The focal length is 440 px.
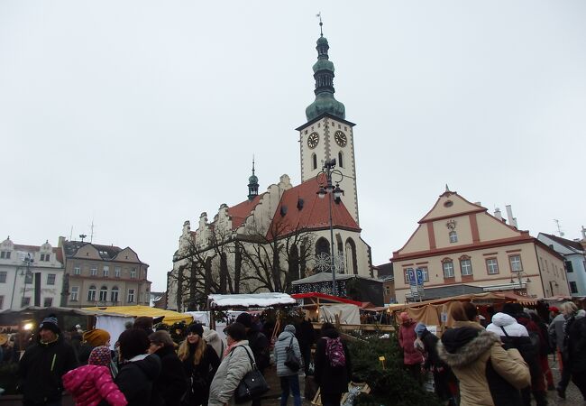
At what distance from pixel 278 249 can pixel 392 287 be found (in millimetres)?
28052

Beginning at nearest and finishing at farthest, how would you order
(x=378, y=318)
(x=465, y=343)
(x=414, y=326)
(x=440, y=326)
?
(x=465, y=343) < (x=414, y=326) < (x=440, y=326) < (x=378, y=318)

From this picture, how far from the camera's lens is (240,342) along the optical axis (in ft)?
16.5

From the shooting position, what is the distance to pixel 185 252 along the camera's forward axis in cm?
5603

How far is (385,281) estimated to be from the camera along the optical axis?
6072cm

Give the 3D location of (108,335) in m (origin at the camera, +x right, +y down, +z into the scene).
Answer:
(-2.19, 1.57, 5.21)

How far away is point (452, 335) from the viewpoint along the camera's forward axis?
371 centimetres

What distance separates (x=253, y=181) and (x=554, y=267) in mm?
39816

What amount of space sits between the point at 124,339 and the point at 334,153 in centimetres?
4926

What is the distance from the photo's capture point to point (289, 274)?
36000 mm

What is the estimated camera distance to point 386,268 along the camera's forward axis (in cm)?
7150

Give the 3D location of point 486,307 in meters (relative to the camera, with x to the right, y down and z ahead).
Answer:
(7.16, 3.85, 16.20)

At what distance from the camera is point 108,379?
328 centimetres

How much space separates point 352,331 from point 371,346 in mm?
4637

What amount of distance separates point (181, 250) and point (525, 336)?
187 feet

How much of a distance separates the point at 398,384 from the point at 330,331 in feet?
7.85

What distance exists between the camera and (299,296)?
17.7 metres

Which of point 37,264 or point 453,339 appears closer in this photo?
point 453,339

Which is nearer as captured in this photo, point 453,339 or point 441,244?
point 453,339

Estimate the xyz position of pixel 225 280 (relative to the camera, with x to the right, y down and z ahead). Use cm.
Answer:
(-618, 710, 4031)

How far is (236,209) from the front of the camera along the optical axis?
56.7 meters

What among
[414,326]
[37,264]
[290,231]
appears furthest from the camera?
[37,264]

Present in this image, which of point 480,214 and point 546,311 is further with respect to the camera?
point 480,214
